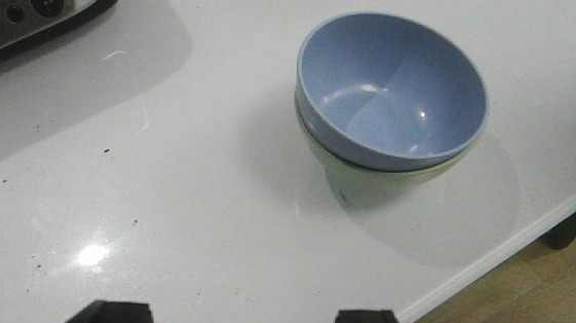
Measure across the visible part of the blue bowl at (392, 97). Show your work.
Real size ≈ 13.2 cm
Opposite edges: (297, 87), (486, 99)
Size in pixels = √((486 - 297)² + (99 - 87)²) = 189 px
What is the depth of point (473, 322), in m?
1.07
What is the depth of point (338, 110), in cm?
39.5
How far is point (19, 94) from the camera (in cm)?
46.4
